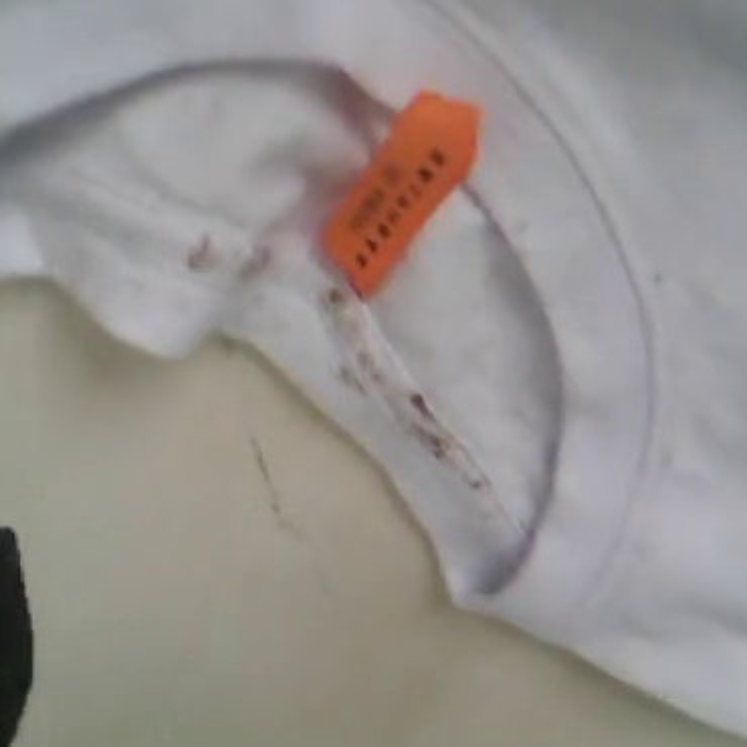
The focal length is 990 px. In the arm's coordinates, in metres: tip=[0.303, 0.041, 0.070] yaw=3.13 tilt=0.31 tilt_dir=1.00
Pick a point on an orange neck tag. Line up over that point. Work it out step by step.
Orange neck tag: pixel (404, 190)
Going straight down, the gripper lands at: (484, 231)
Error right in the image ≈ -0.015 m
Error up in the image ≈ 0.010 m
Image right, in the arm's axes = (cos(yaw), sin(yaw)) = (cos(3.13), sin(3.13)) = (-1.000, 0.012)
Image up, in the arm's axes = (-sin(yaw), cos(yaw)) = (-0.012, -1.000)
Move = error right × image right + error up × image up = -0.015 × (-1.000, 0.012) + 0.010 × (-0.012, -1.000) = (0.015, -0.010) m
Target = tip + move = (0.303, 0.041) + (0.015, -0.010) = (0.318, 0.031) m
Length of the move = √(0.015² + (-0.010)²) = 0.018 m
Lined up already (within 0.02 m)? 0.018 < 0.02, so yes
